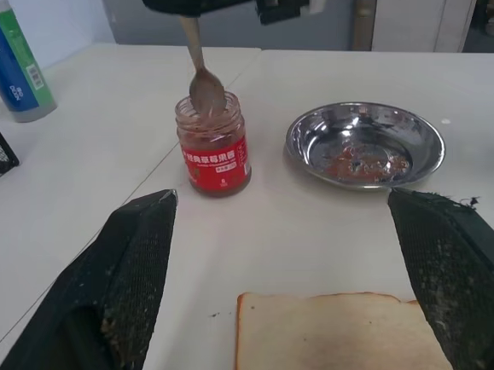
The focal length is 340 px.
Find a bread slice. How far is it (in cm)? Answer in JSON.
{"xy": [337, 332], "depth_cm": 19.3}
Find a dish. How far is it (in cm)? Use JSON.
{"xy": [364, 144], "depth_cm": 35.0}
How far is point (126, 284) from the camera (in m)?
0.064
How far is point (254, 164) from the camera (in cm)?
34.7
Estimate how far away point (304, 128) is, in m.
0.355
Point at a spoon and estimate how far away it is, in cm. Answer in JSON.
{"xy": [200, 72], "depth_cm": 25.4}
